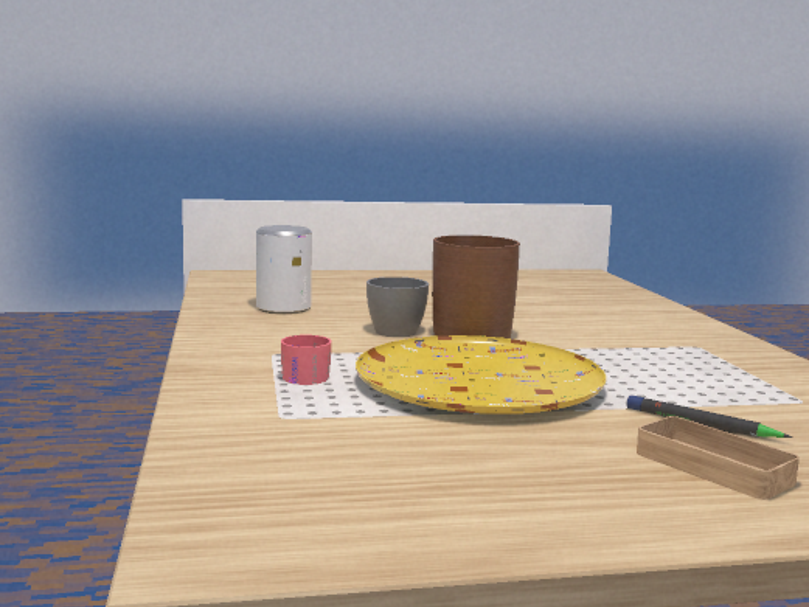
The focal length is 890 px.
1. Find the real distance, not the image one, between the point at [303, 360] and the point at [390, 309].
8.2in.
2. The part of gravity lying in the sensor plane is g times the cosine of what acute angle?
12°.
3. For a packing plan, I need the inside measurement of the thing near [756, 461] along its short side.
1.9in.
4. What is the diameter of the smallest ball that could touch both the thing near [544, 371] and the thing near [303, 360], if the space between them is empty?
1.0in.
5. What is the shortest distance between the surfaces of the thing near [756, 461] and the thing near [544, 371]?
3.3in.
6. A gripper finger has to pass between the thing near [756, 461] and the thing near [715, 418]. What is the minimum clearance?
2.0in.
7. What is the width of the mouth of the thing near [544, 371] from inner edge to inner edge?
9.7in.
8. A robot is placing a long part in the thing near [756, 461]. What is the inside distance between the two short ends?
4.3in.
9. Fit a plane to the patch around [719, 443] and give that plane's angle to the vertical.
0°.
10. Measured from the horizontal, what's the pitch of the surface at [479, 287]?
89°.
